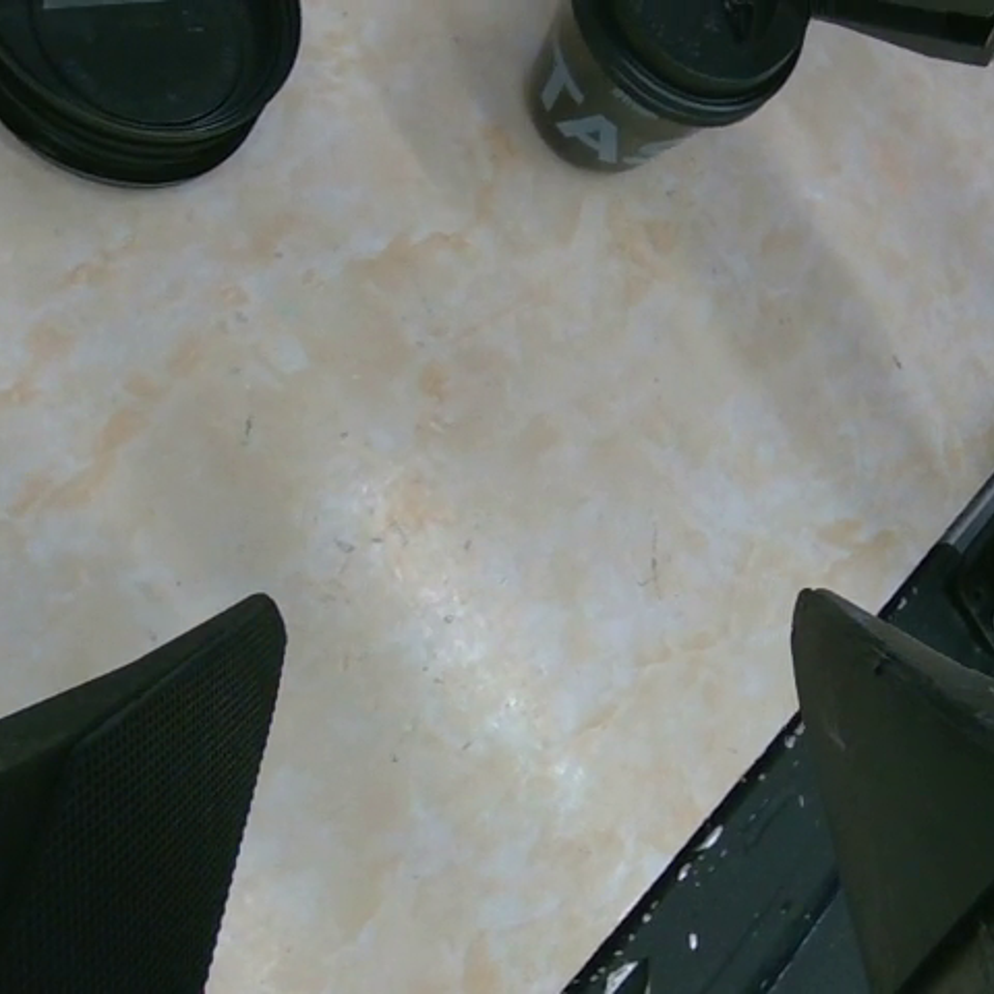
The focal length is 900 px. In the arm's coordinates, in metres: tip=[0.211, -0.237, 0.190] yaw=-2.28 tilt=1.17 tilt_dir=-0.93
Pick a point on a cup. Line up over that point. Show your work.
Cup: at (659, 71)
Where the gripper would land: (301, 671)
Offset right in the image ≈ 0.084 m
Offset up in the image ≈ 0.196 m
Image right, in the arm's axes = (cos(yaw), sin(yaw)) = (cos(-2.28), sin(-2.28)) = (-0.651, -0.759)
Image up, in the arm's axes = (-sin(yaw), cos(yaw)) = (0.759, -0.651)
Move = offset right · image right + offset up · image up = 0.084 · (-0.651, -0.759) + 0.196 · (0.759, -0.651) = (0.094, -0.191) m
New position = tip + move = (0.211, -0.237) + (0.094, -0.191) = (0.305, -0.428) m
Length of the move = √(0.094² + (-0.191)²) = 0.213 m
Lined up before moving (within 0.02 m)? 0.213 ≥ 0.02, so no
